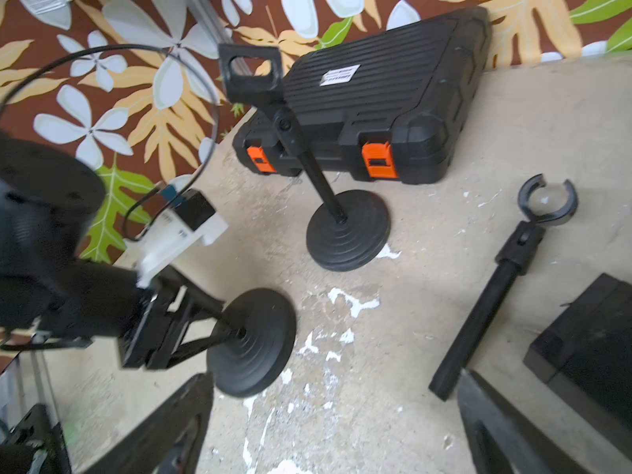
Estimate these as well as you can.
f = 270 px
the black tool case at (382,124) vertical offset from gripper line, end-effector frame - up: 0.059 meters
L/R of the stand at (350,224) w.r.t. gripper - right
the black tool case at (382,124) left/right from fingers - right: 0.055 meters
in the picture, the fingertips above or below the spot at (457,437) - above
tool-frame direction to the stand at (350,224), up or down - down
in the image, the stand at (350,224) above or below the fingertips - above
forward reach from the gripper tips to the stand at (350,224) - 0.231 meters
